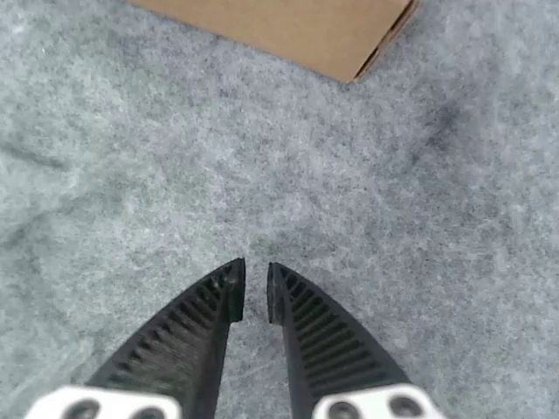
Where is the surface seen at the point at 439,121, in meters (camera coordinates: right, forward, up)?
(0.060, 0.155, 0.035)

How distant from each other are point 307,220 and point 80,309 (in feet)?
0.272

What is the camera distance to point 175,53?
145mm

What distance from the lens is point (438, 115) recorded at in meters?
0.155

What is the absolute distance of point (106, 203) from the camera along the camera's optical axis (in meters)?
0.137

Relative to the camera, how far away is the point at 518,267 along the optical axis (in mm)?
154

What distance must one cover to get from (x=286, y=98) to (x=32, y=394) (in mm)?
132

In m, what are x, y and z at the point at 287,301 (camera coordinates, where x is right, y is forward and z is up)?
(0.000, 0.112, -0.026)

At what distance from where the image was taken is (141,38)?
14.4cm

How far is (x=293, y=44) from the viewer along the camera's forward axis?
5.48 inches

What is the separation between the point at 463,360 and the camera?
149mm

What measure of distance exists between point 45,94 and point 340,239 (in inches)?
4.56

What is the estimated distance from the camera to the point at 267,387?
0.458 ft

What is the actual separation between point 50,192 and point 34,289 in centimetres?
3.3

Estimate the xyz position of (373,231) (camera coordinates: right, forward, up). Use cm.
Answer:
(3.2, 14.8, -0.8)

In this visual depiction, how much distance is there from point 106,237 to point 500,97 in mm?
159

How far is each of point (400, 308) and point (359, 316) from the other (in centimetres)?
1.6

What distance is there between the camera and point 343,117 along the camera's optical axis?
0.494ft
